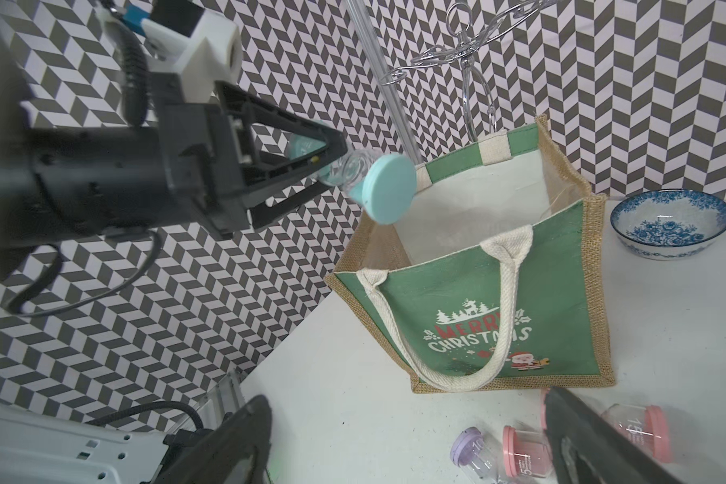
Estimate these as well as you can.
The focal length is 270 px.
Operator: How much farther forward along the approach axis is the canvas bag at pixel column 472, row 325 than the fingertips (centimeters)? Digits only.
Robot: 14.8
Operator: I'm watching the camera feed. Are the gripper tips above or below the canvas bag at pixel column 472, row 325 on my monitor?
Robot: below
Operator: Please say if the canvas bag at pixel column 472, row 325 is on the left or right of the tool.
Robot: right
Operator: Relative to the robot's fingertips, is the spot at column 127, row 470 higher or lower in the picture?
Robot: lower
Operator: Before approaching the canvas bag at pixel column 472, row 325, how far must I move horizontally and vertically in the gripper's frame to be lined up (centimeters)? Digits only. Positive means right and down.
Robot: (7.9, 9.1)
